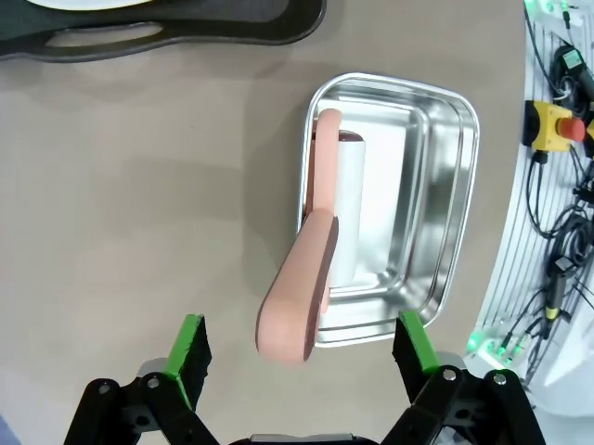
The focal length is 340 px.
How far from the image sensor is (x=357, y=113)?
0.782 ft

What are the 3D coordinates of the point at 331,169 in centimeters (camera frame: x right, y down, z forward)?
(2.0, -3.3, 18.5)

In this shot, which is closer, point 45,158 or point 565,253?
point 45,158

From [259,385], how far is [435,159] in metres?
0.262

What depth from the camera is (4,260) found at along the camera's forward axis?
20.6 centimetres

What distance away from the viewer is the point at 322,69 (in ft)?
0.733

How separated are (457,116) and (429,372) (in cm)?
18.6

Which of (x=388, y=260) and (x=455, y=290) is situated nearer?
(x=388, y=260)

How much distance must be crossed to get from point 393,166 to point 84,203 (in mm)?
240

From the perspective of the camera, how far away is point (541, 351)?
2.376 feet

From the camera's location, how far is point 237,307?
0.889ft

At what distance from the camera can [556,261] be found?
56.2 centimetres

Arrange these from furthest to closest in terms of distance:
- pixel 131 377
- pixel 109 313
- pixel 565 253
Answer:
pixel 565 253
pixel 131 377
pixel 109 313

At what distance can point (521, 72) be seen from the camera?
262 millimetres

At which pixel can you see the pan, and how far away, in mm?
(445, 185), 243 mm

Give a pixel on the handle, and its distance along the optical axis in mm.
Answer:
(295, 316), 98 mm

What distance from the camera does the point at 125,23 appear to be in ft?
0.579

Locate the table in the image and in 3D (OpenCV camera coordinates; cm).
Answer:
(140,185), at (-11.0, -3.0, 22.1)

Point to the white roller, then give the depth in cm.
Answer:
[352,198], 20.9 cm

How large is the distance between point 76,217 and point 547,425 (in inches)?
27.31

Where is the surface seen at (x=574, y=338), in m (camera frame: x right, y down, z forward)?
(0.810, 0.324, 0.703)
